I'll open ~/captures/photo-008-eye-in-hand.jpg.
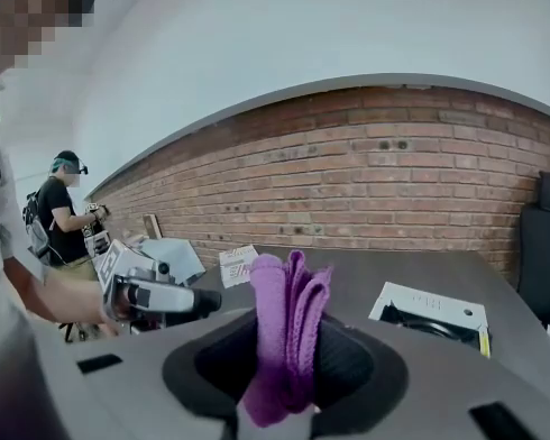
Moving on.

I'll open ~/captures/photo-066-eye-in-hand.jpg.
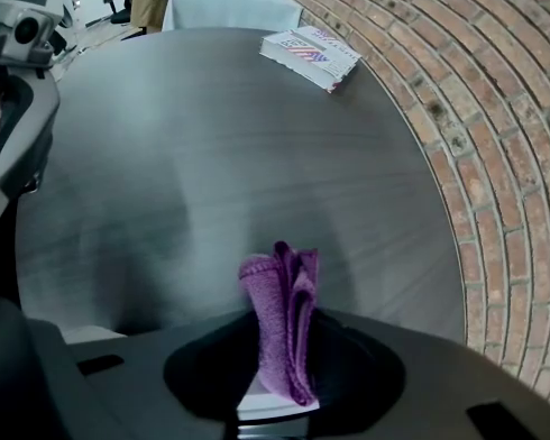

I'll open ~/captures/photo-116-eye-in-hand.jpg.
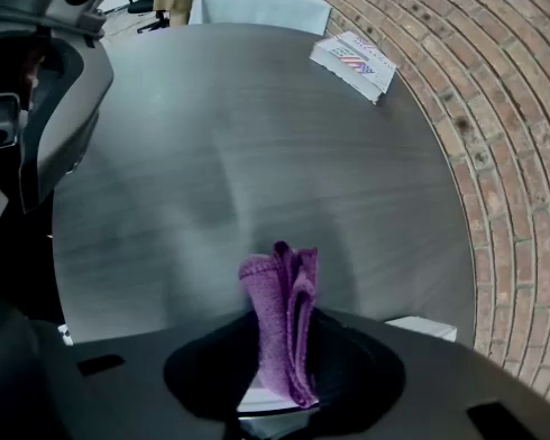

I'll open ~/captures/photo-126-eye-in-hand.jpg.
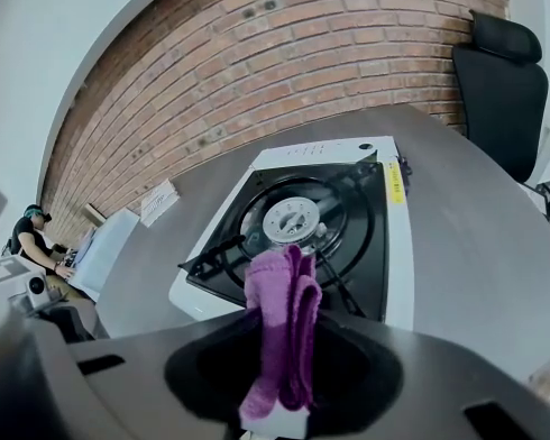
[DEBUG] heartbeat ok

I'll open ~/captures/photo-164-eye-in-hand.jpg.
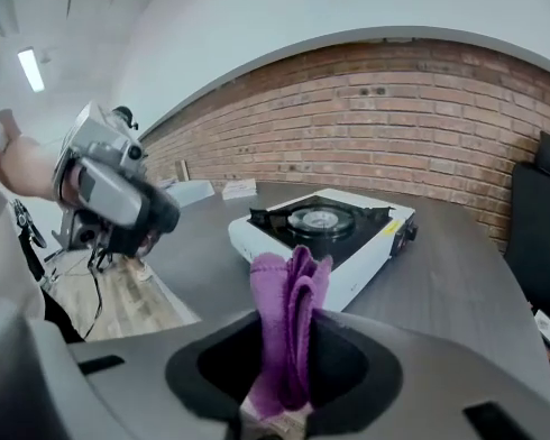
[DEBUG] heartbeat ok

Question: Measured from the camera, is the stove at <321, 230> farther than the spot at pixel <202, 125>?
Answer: no

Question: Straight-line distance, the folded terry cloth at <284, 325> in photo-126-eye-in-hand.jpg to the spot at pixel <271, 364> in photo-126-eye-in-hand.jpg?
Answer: 0.9in

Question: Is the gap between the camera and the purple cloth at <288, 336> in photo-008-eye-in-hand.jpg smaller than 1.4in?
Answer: no

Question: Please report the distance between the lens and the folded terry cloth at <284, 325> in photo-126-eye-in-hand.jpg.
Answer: The folded terry cloth at <284, 325> in photo-126-eye-in-hand.jpg sits about 3.3in away.

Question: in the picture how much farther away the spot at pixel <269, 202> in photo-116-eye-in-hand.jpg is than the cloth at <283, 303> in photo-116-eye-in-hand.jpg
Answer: It's 4.0in farther away.

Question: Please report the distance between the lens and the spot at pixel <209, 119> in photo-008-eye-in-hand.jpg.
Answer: It's about 28.9in away.

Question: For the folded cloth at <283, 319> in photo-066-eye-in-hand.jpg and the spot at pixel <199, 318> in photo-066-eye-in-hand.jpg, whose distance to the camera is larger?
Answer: It's the spot at pixel <199, 318> in photo-066-eye-in-hand.jpg.

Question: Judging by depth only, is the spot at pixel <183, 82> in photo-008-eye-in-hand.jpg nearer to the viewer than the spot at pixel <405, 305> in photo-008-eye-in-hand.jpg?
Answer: no

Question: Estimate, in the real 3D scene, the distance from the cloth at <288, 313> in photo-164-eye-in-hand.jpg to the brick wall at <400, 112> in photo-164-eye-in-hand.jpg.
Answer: Roughly 33.4in in a straight line.

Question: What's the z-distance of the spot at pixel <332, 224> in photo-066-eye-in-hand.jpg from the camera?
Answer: Roughly 8.2in.

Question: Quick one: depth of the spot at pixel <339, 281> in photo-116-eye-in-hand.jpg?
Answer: Roughly 7.5in.

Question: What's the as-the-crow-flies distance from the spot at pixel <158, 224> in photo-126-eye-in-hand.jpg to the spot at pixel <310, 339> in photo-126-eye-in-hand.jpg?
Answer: It's about 24.9in.

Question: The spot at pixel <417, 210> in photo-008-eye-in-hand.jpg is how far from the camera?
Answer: I'd say 22.4in.

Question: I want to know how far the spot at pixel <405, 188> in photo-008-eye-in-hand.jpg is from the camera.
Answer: Roughly 22.5in.

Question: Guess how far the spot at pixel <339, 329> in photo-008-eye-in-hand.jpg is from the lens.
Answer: 2.8in or so.

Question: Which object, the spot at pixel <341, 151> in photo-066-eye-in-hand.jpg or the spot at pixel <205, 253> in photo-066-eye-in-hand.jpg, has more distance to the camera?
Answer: I think the spot at pixel <341, 151> in photo-066-eye-in-hand.jpg.

